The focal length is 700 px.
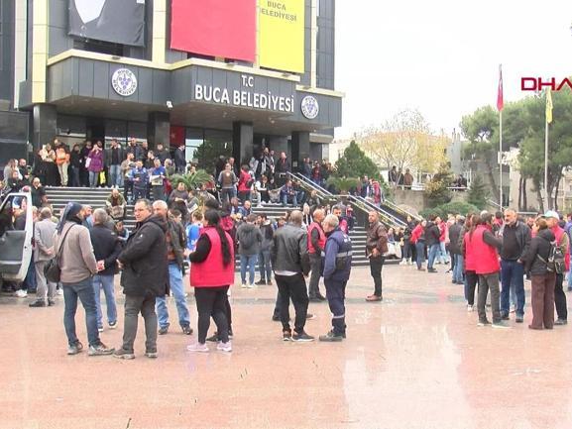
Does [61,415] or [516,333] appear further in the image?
[516,333]

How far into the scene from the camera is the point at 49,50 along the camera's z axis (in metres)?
25.3

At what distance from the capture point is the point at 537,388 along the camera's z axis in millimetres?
6524

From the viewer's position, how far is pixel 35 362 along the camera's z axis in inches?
296

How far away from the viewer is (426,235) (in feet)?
66.5

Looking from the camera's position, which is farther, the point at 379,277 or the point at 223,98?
the point at 223,98

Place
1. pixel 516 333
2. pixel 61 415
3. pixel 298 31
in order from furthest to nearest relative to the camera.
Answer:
pixel 298 31
pixel 516 333
pixel 61 415

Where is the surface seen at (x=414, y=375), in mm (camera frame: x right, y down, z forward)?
(1320, 1644, 7100)

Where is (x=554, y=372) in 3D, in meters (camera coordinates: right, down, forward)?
(2.83, 1.66, 7.26)

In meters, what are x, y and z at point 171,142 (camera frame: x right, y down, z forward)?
(-5.11, -3.22, 31.08)

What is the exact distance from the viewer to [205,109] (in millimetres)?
27488

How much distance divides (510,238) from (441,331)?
6.05 ft

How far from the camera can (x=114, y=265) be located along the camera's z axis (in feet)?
29.3

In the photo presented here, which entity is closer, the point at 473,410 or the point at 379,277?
the point at 473,410

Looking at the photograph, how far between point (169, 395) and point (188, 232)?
22.7 ft

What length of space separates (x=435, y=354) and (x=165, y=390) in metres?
3.39

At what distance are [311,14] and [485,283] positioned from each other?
81.0 feet

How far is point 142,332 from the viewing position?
30.7 feet

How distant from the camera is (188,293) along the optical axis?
1354 centimetres

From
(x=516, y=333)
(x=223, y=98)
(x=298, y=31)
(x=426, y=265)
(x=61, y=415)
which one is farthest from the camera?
(x=298, y=31)

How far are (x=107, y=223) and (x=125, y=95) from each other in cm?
1752

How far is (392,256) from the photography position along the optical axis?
21.5m

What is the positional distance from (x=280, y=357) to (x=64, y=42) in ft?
69.1
